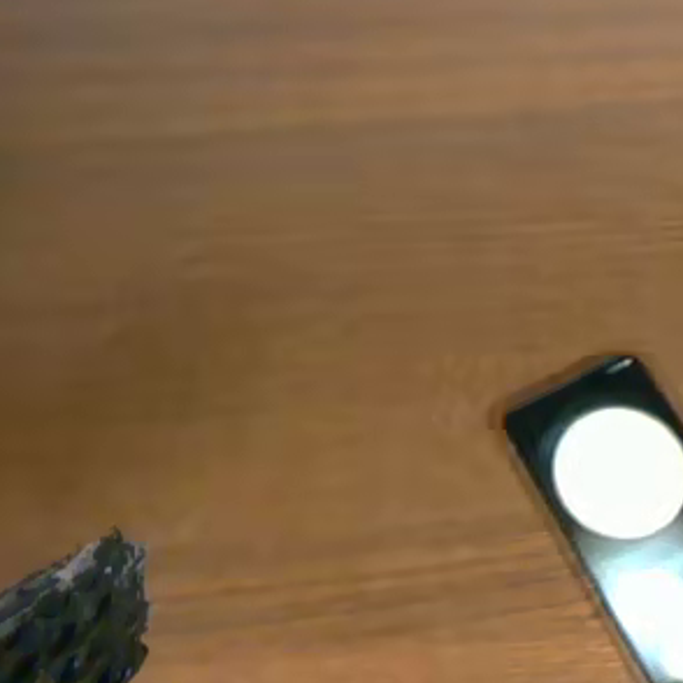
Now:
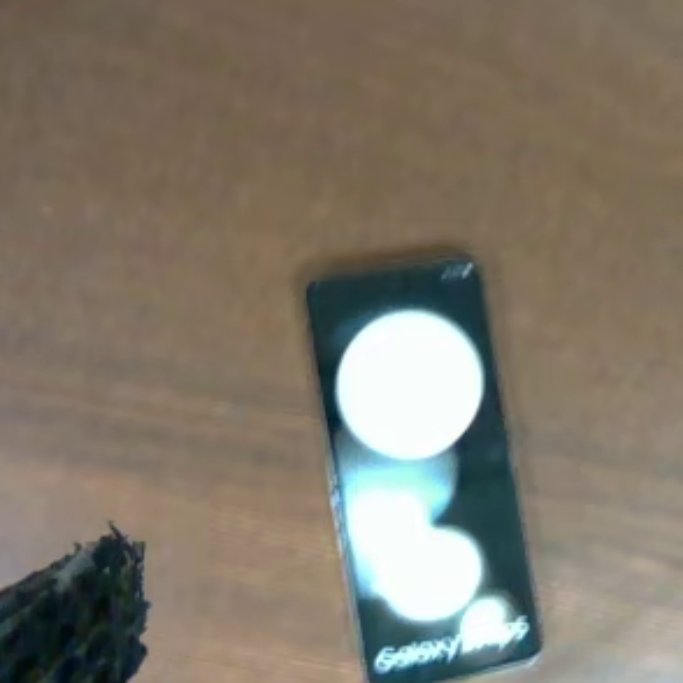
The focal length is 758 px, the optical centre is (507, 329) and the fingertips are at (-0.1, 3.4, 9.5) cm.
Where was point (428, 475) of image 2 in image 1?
[671, 546]
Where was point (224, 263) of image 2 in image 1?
[425, 428]
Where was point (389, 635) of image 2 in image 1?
out of view
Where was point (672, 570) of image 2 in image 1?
out of view
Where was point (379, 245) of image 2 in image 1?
[545, 372]
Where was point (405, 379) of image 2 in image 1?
[615, 467]
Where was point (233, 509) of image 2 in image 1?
[505, 643]
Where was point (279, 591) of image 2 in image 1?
out of view
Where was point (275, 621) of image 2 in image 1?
out of view
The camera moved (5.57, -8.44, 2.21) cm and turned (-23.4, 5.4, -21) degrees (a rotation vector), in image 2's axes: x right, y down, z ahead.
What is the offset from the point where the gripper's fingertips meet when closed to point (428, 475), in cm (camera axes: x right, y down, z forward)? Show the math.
Same point in image 1: (671, 546)
Lens distortion: small
With the camera's turn undone = (671, 546) rotated by (23.4, -5.4, 21) degrees = (564, 265)
Shift in y = 265 - 475 = -210 px
Pixels from centre = 265 - 329 = -64 px
Depth = (focal length * move down - pixels from centre * move ahead) / shift = (758 * (-8.44) - (-64) * 2.21) / (-210) = (-6397.52 - (-141.44)) / (-210) = -6256.08 / (-210) = 29.8 cm
Right of the camera = (x - centre x) * depth / focal length = (428 - 507) * 29.8 / 758 = -3.1 cm
Down from the camera = (y - centre y) * depth / focal length = (475 - 329) * 29.8 / 758 = 5.7 cm
From the fingertips = (right, down, depth) - fingertips = (-3.1, 5.7, 29.8) - (-0.1, 3.4, 9.5) = (-3.0, 2.3, 20.3) cm
Between the fingers? no
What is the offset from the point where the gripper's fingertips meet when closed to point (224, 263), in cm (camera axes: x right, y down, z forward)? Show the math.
Same point in image 1: (425, 428)
Lens distortion: small
With the camera's turn undone = (425, 428) rotated by (23.4, -5.4, 21) degrees = (375, 65)
Shift in y = 65 - 263 = -198 px
Pixels from centre = 65 - 329 = -264 px
Depth = (focal length * move down - pixels from centre * move ahead) / shift = (758 * (-8.44) - (-264) * 2.21) / (-198) = (-6397.52 - (-583.44)) / (-198) = -5814.08 / (-198) = 29.4 cm
Right of the camera = (x - centre x) * depth / focal length = (224 - 507) * 29.4 / 758 = -11.0 cm
Down from the camera = (y - centre y) * depth / focal length = (263 - 329) * 29.4 / 758 = -2.6 cm
From the fingertips = (right, down, depth) - fingertips = (-11.0, -2.6, 29.4) - (-0.1, 3.4, 9.5) = (-10.9, -6.0, 19.9) cm
Between the fingers? no
